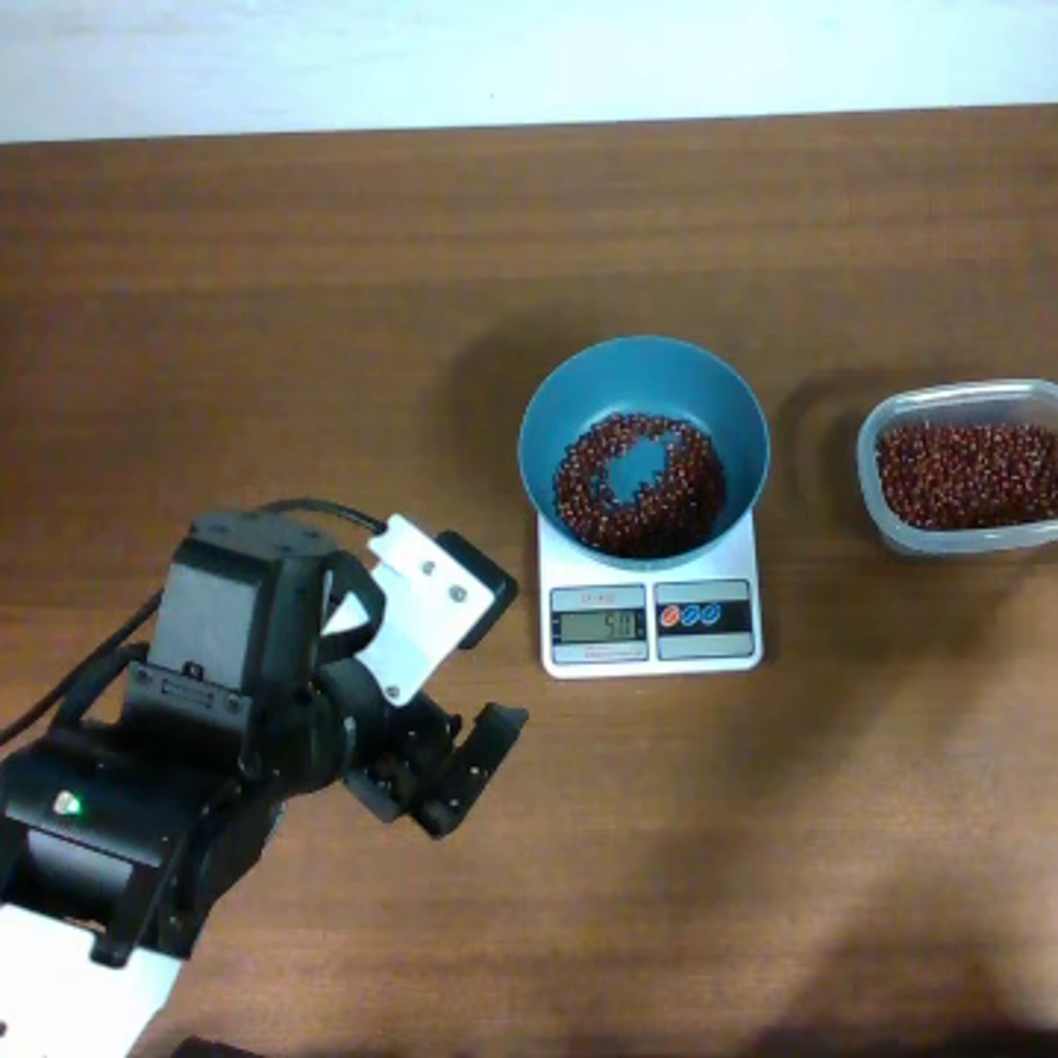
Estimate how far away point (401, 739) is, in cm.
61.4
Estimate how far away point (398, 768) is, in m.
0.617
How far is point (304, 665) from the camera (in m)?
0.536
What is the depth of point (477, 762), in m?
0.625
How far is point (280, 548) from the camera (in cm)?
51.4
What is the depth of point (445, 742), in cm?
60.7
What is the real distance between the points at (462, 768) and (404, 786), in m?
0.028
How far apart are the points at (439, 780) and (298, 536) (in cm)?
15.8
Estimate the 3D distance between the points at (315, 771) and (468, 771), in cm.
8.2
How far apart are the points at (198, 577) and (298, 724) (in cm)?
9.2
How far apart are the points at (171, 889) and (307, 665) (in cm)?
11.1
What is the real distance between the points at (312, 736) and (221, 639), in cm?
8.3
